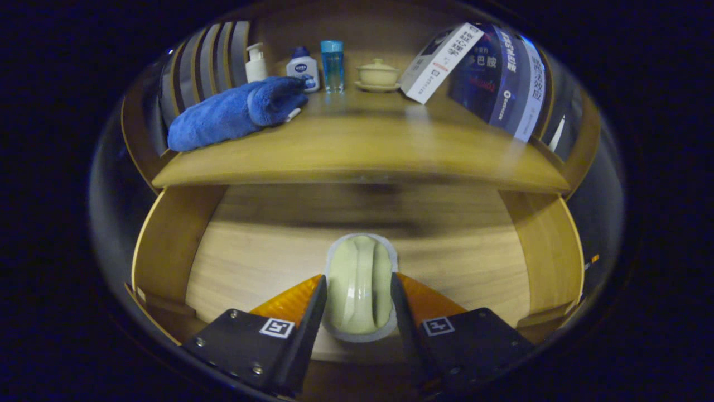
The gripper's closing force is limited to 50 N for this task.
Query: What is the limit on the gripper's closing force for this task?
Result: The gripper's closing force is limited to 50 N.
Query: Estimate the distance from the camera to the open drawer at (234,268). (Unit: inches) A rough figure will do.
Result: about 7 in
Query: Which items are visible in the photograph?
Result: A towel, several bottles, a small lidded bowl on a saucer, printed boxes or packages, an open drawer, and a pale green object between the gripper's jaws are visible.
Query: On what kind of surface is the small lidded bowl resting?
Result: A wooden tabletop
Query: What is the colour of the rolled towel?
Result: Blue
